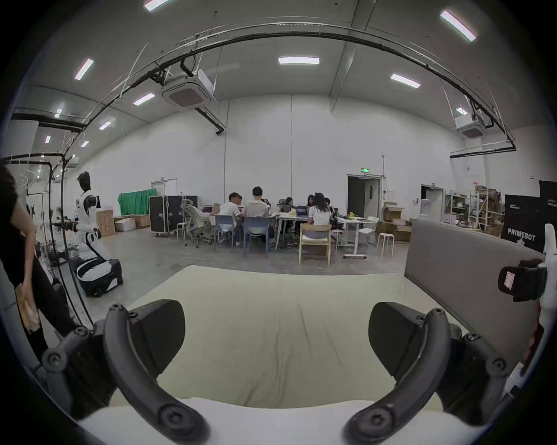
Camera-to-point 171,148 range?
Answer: About 19.8 ft.
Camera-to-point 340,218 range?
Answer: About 11.1 ft.
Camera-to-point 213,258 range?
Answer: About 9.8 ft.
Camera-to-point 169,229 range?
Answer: About 14.8 ft.
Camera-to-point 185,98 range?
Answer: About 7.9 ft.
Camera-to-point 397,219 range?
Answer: About 16.0 ft.
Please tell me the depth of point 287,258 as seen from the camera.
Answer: About 10.3 ft.
